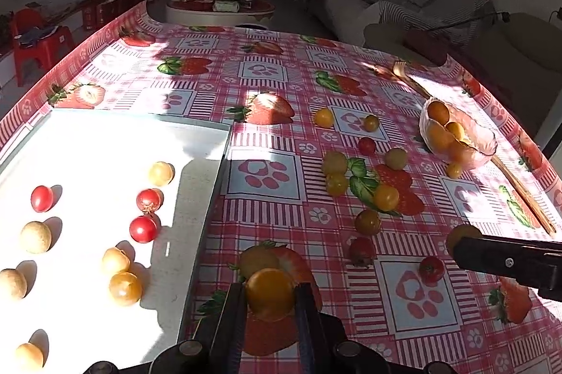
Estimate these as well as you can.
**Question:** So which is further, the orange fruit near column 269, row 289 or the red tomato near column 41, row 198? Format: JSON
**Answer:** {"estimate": "red tomato"}

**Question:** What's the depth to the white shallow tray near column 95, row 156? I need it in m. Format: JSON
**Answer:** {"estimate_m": 0.247}

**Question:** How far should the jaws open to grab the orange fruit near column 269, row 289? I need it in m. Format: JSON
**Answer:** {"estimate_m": 0.019}

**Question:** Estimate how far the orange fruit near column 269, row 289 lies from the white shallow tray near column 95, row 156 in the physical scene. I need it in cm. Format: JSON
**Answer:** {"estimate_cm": 23.1}

